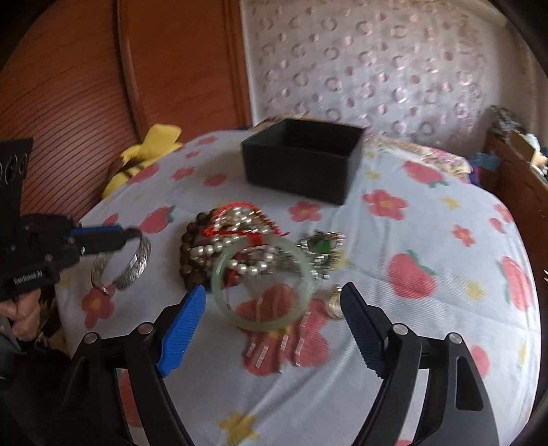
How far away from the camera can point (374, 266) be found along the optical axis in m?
0.163

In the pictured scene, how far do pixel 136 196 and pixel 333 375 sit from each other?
0.349 meters

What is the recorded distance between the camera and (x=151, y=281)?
16.9 cm

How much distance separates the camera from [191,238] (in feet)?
0.622

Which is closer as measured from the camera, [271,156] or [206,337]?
[206,337]

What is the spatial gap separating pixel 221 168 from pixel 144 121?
706 mm

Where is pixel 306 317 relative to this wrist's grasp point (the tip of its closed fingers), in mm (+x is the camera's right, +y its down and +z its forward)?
(23, 24, 10)

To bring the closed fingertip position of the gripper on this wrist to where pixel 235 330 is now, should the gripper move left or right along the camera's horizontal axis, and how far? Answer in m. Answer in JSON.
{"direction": "left", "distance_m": 0.027}

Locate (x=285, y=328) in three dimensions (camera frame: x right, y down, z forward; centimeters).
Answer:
(0.9, 6.7, 13.4)

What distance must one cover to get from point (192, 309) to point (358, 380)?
0.109 meters

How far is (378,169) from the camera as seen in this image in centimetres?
28.0

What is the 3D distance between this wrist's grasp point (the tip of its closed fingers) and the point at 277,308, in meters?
0.025

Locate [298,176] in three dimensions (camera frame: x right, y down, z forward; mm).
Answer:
(27, -59, 224)

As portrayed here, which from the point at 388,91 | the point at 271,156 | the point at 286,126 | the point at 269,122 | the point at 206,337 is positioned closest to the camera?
the point at 206,337

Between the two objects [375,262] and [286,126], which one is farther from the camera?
[286,126]

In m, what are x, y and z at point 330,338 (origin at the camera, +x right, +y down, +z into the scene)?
(0.039, 0.071, 0.125)

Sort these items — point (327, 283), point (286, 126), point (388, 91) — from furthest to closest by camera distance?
point (388, 91) → point (286, 126) → point (327, 283)

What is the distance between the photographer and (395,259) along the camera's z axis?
0.164 meters

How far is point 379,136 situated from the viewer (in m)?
1.132

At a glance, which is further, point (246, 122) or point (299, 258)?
point (246, 122)

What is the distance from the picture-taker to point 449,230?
18.0 centimetres

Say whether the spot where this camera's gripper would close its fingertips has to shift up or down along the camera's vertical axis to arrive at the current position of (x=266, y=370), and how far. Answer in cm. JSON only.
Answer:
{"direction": "down", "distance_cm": 5.1}

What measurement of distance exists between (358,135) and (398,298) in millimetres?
226

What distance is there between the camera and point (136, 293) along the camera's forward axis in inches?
6.28

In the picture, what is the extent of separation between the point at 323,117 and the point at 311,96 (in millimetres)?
255

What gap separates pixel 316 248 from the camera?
0.580 feet

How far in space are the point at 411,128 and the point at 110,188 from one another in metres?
2.223
